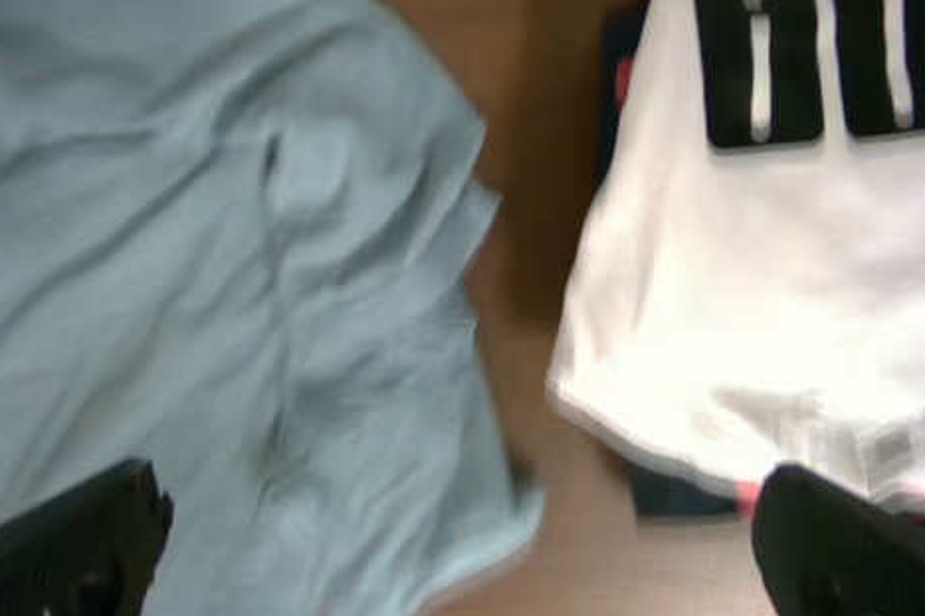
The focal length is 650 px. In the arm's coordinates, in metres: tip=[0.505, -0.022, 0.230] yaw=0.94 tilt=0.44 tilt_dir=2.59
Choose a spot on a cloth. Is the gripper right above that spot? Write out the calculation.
Cloth: at (161, 210)
Where the gripper would land: (475, 331)
Error right in the picture: about -0.170 m
Error up in the picture: about 0.062 m
Picture right, in the arm's axes = (cos(yaw), sin(yaw)) = (cos(0.94), sin(0.94)) = (0.590, 0.808)
Picture up, in the arm's axes = (-sin(yaw), cos(yaw)) = (-0.808, 0.590)
Move = error right * picture right + error up * picture up = -0.170 * (0.590, 0.808) + 0.062 * (-0.808, 0.590) = (-0.150, -0.101) m
Target = tip + move = (0.505, -0.022) + (-0.150, -0.101) = (0.355, -0.123) m
Distance to move = sqrt((-0.150)^2 + (-0.101)^2) = 0.181 m
Lined up (within 0.02 m)? 0.181 >= 0.02, so no
